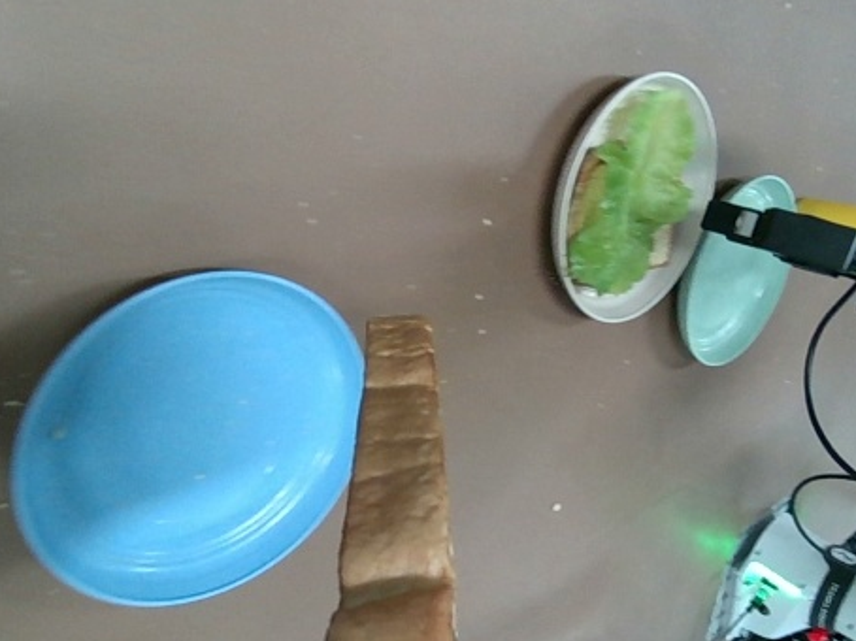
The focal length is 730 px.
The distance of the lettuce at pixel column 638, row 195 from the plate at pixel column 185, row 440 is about 15 in.
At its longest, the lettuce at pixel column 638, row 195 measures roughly 6 in.
